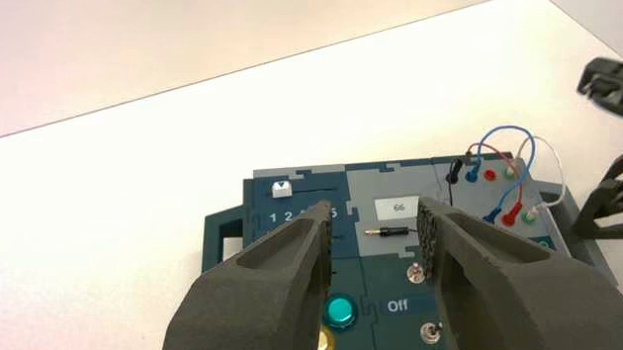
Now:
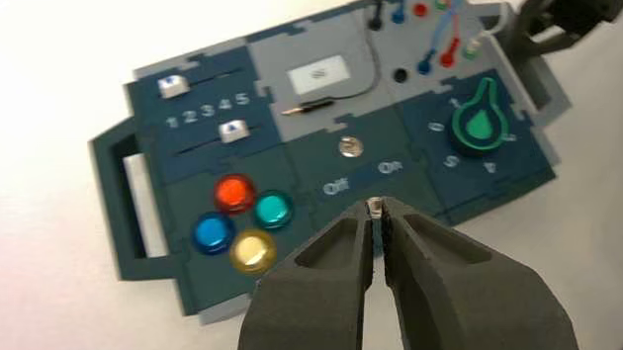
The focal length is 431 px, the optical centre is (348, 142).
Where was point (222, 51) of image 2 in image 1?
[325, 172]
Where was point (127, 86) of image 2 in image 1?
[245, 181]
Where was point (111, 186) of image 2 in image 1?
[213, 256]
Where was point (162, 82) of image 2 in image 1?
[276, 184]
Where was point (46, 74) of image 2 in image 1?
[174, 157]
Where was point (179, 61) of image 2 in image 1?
[290, 172]
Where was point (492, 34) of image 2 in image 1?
[548, 206]
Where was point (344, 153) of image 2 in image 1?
[410, 278]
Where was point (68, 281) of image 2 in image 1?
[136, 335]
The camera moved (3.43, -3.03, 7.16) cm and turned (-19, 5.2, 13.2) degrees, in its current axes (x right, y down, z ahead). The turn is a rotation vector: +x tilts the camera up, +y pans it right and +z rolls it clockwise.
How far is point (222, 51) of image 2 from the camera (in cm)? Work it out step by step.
Same point in image 1: (325, 172)
Lens distortion: small
With the camera's turn undone = (325, 172) rotated by (19, -5.2, -13.2) degrees = (275, 37)
Shift in x = 275 - 222 = 53 px
Pixels from centre = 275 - 348 = -73 px
Depth = (focal length * move right - pixels from centre * move ahead) / shift = (431 * 3.43 - (-73) * 7.16) / 53 = (1478.33 - (-522.68)) / 53 = 2001.01 / 53 = 37.8 cm
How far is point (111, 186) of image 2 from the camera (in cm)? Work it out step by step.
Same point in image 1: (213, 256)
Lens distortion: small
With the camera's turn undone = (213, 256) rotated by (19, -5.2, -13.2) degrees = (189, 145)
Shift in x = 189 - 111 = 78 px
Pixels from centre = 189 - 348 = -159 px
Depth = (focal length * move right - pixels from centre * move ahead) / shift = (431 * 3.43 - (-159) * 7.16) / 78 = (1478.33 - (-1138.44)) / 78 = 2616.77 / 78 = 33.5 cm
